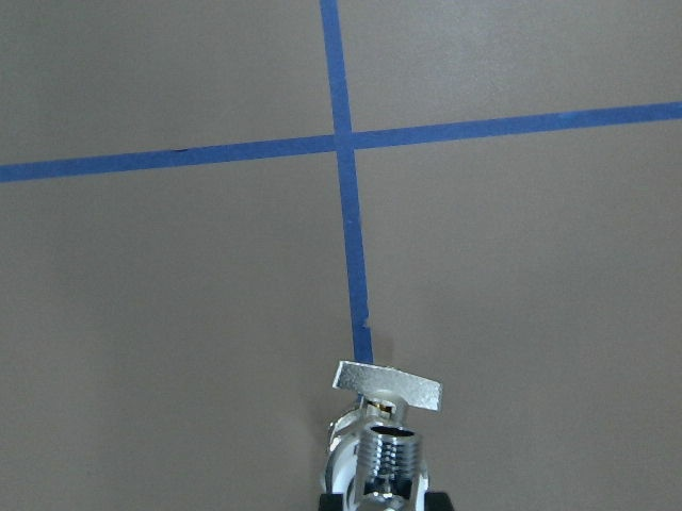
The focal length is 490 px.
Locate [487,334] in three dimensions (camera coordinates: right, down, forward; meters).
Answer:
(0.080, 0.044, 0.268)

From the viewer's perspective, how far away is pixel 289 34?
28.6 cm

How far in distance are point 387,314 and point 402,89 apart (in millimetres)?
128

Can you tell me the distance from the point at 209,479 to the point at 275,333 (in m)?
0.085

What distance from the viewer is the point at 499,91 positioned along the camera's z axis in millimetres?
280

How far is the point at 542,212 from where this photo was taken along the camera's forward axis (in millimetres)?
273

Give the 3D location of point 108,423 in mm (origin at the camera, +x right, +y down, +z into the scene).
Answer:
(-127, 93, 269)

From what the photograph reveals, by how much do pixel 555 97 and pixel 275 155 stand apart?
0.163 metres

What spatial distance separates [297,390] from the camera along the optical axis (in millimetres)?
268

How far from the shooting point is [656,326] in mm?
266

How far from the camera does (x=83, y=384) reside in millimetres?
271

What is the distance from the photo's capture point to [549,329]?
0.267 meters

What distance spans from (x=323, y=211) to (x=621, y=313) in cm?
17.3

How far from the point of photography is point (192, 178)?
280 mm

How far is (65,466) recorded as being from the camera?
10.51 inches

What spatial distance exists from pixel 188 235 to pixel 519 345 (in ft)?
0.633

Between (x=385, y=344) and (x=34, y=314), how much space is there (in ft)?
0.645

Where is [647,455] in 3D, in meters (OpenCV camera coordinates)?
(0.163, 0.107, 0.260)
